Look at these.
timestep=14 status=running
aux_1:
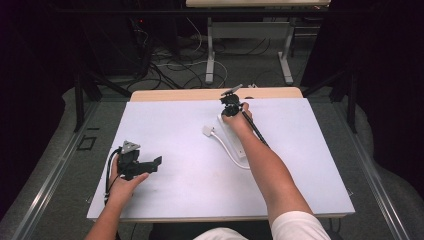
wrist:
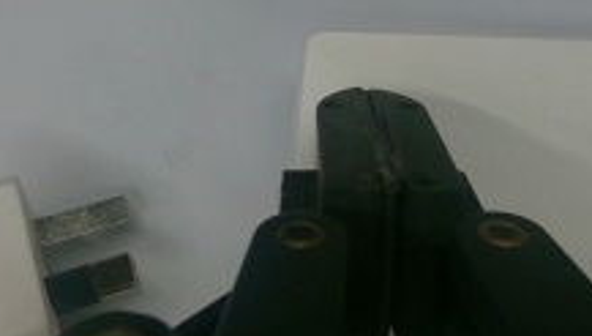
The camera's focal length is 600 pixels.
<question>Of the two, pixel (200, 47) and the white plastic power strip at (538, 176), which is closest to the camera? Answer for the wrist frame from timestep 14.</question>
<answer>the white plastic power strip at (538, 176)</answer>
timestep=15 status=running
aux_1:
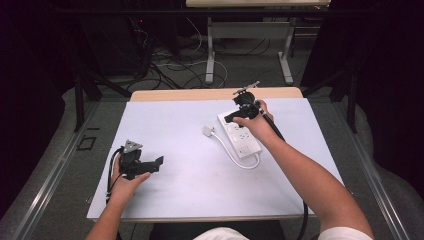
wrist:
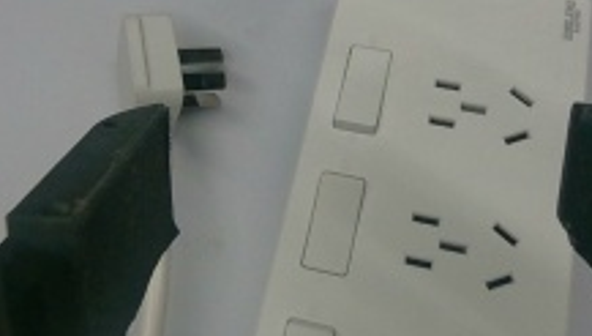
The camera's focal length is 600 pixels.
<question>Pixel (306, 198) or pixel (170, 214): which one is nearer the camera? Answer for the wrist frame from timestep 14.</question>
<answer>pixel (306, 198)</answer>
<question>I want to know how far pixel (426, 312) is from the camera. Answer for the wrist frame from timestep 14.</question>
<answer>7.6 cm</answer>
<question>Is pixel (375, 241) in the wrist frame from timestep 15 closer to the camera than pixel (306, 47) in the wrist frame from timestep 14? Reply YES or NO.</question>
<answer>NO</answer>
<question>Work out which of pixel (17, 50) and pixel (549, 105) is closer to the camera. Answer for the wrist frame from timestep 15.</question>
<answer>pixel (549, 105)</answer>
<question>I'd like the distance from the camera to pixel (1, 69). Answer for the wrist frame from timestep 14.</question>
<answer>16.0 cm</answer>
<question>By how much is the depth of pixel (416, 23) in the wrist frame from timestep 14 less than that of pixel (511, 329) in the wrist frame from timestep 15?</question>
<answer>2.6 cm</answer>
